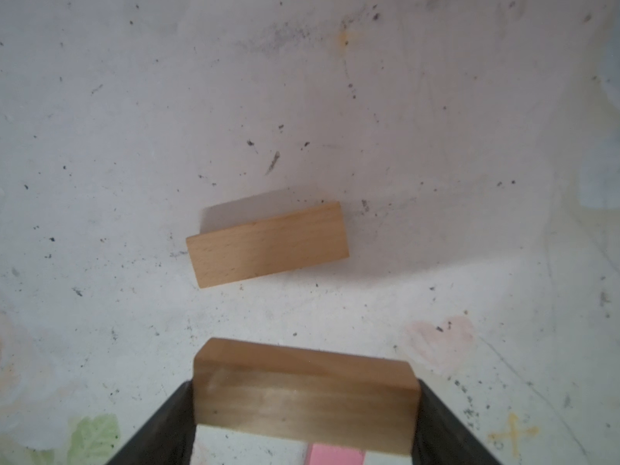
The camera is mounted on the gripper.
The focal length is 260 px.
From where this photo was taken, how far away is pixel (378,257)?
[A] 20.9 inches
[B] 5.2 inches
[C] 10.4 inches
B
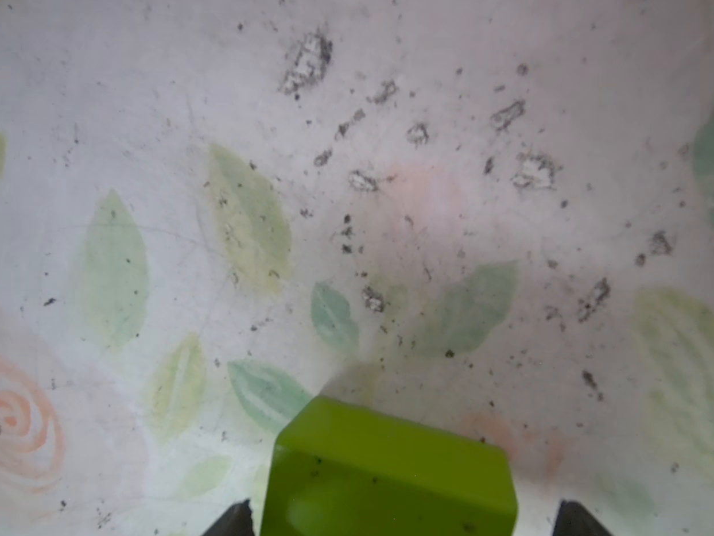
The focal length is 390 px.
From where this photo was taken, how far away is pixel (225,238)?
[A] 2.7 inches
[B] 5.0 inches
B
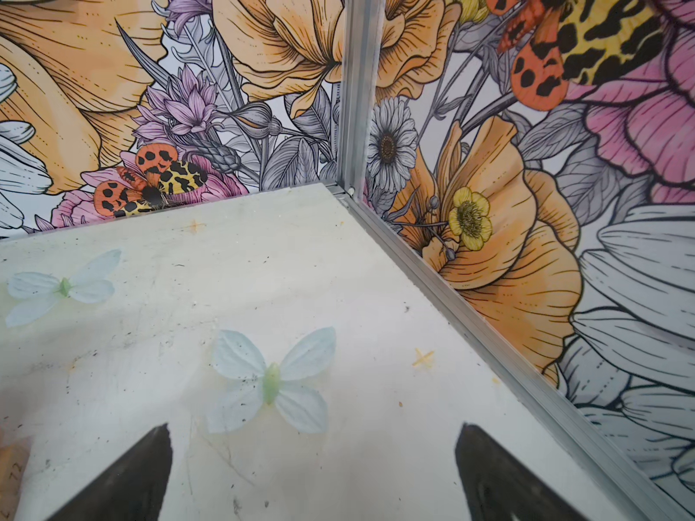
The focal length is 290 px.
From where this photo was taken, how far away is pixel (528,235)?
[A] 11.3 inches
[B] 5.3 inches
A
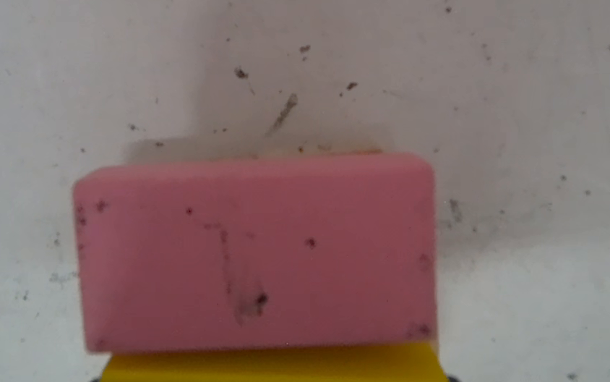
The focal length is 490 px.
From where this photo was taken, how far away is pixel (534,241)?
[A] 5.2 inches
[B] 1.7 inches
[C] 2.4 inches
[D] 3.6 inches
A
